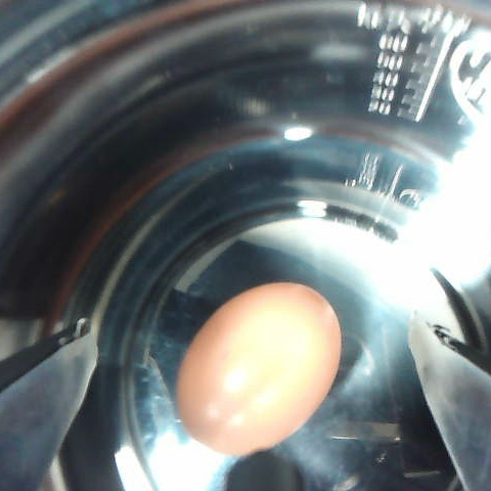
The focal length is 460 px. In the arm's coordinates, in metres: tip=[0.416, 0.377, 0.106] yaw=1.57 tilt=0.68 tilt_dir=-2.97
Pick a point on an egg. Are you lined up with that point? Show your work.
Egg: at (259, 368)
Where the gripper would land if it went straight down: (256, 333)
Offset right in the picture ≈ 0.002 m
Offset up in the picture ≈ -0.010 m
Picture right, in the arm's axes = (cos(yaw), sin(yaw)) = (cos(1.57), sin(1.57)) = (0.001, 1.000)
Picture up, in the arm's axes = (-sin(yaw), cos(yaw)) = (-1.000, 0.001)
Move = offset right × picture right + offset up × picture up = 0.002 × (0.001, 1.000) + (-0.010) × (-1.000, 0.001) = (0.010, 0.002) m
New position = tip + move = (0.416, 0.377) + (0.010, 0.002) = (0.426, 0.379) m
Length of the move = √(0.010² + 0.002²) = 0.010 m
Lined up (within 0.02 m)? 0.010 < 0.02, so yes
